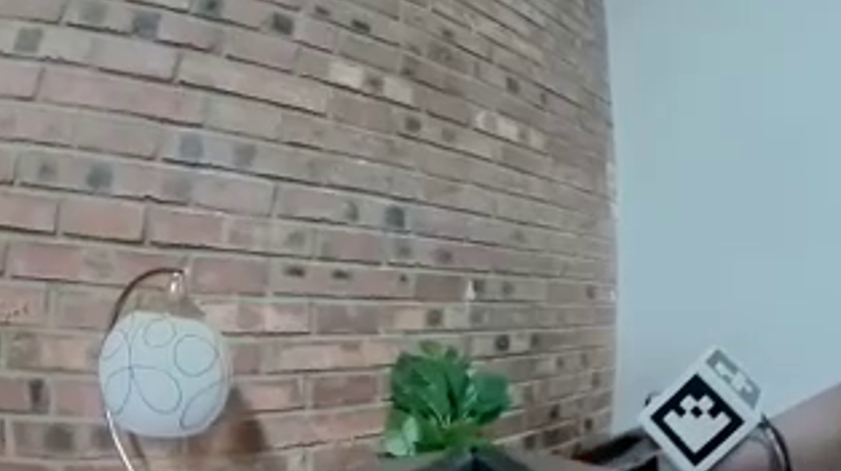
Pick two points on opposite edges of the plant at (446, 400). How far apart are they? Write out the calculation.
Real size ~ 17.9 cm
Endpoints: (392, 400), (507, 400)
Apparent size = 507 - 392 = 115 px
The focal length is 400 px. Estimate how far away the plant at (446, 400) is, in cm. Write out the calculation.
Distance = focal length * real size / apparent size = 400 * 17.9 / 115 = 62.3 cm
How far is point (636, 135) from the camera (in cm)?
112.2
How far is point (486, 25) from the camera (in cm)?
87.9
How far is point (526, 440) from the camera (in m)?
0.867
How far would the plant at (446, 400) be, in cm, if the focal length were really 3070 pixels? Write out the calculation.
Distance = focal length * real size / apparent size = 3070 * 17.9 / 115 = 477.9 cm
